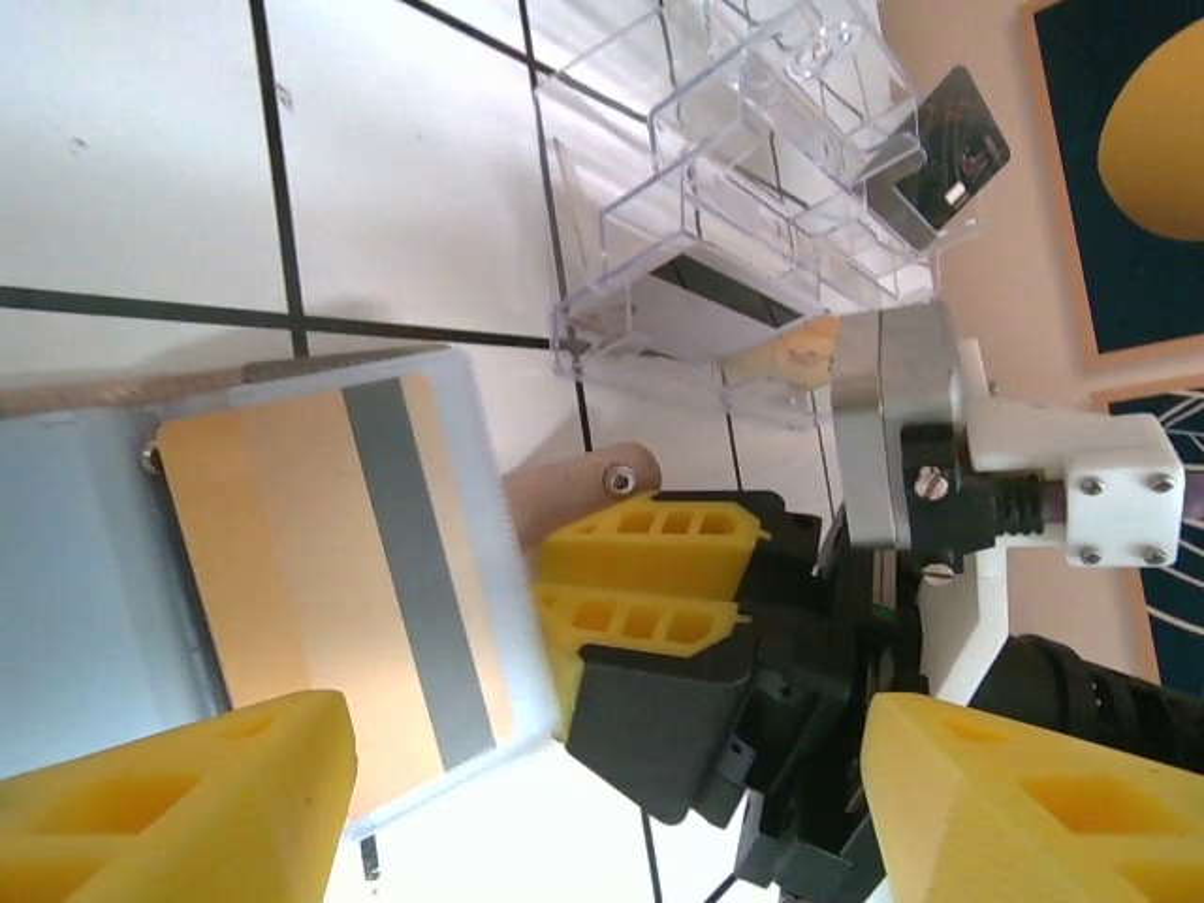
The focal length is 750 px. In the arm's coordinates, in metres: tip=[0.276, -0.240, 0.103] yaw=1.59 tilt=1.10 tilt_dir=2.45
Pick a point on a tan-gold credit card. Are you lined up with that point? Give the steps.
Tan-gold credit card: pixel (320, 584)
Going straight down, the gripper lands at: (243, 703)
Offset right in the image ≈ 0.003 m
Offset up in the image ≈ 0.024 m
Image right, in the arm's axes = (cos(yaw), sin(yaw)) = (cos(1.59), sin(1.59)) = (-0.019, 1.000)
Image up, in the arm's axes = (-sin(yaw), cos(yaw)) = (-1.000, -0.019)
Move = offset right × image right + offset up × image up = 0.003 × (-0.019, 1.000) + 0.024 × (-1.000, -0.019) = (-0.024, 0.003) m
Target = tip + move = (0.276, -0.240) + (-0.024, 0.003) = (0.252, -0.237) m
Distance to move = √((-0.024)² + 0.003²) = 0.024 m
Lined up (within 0.02 m)? 0.024 ≥ 0.02, so no
